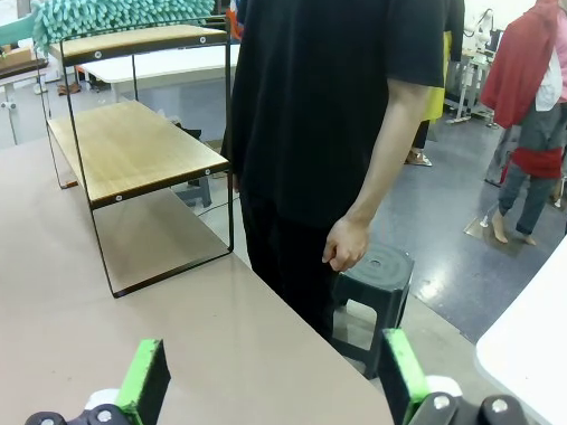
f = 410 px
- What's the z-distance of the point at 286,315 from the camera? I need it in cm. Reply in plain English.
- The point at 286,315 lies at roughly 53.8 centimetres from the camera.
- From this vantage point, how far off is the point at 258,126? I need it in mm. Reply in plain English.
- The point at 258,126 sits 765 millimetres from the camera.
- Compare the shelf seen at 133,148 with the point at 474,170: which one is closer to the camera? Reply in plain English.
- In the depth comparison of the shelf seen at 133,148 and the point at 474,170, the closer one is the shelf seen at 133,148.
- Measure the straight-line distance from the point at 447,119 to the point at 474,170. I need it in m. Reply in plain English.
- The point at 447,119 and the point at 474,170 are 1.457 metres apart.
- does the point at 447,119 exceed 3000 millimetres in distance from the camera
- yes
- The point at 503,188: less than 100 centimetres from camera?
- no
